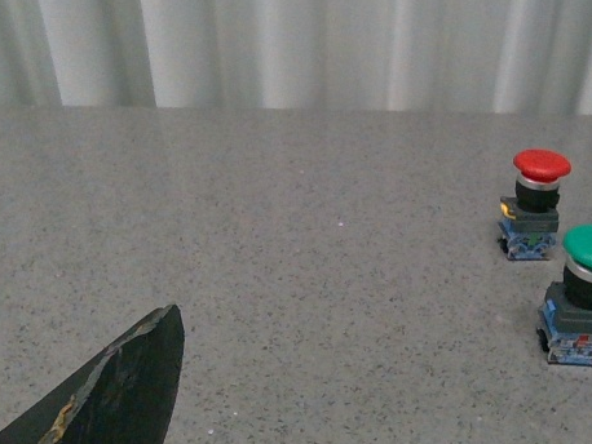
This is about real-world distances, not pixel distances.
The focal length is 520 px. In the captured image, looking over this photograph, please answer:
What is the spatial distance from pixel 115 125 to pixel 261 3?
0.229 meters

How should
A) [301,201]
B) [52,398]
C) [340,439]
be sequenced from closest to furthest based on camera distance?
1. [52,398]
2. [340,439]
3. [301,201]

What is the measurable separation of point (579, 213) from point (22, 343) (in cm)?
42.5

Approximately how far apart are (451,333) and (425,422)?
2.68 inches

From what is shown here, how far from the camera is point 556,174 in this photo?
1.070 ft

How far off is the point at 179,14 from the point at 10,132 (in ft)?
0.789

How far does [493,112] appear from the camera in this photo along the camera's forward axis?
64.6cm

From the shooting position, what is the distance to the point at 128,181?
0.501m

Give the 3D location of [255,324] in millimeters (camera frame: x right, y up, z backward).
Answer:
(-25, -63, -323)

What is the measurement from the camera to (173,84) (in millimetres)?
666

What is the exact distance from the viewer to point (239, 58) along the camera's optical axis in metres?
0.659

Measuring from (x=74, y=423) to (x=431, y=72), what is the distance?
64.0 centimetres

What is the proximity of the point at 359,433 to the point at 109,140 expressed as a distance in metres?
0.462

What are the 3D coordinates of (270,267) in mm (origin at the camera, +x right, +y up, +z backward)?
(-17, -33, -373)

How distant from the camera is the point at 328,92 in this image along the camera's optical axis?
2.208 feet

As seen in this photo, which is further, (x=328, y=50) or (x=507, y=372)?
(x=328, y=50)

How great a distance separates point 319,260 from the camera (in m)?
0.378

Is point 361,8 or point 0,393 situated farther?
point 361,8

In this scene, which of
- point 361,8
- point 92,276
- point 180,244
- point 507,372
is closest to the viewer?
point 507,372

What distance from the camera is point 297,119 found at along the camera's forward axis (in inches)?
25.30

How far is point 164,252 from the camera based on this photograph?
397 mm

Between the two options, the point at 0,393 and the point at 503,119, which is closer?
the point at 0,393

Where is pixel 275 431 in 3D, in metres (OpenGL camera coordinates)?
(-0.009, -0.103, -0.257)
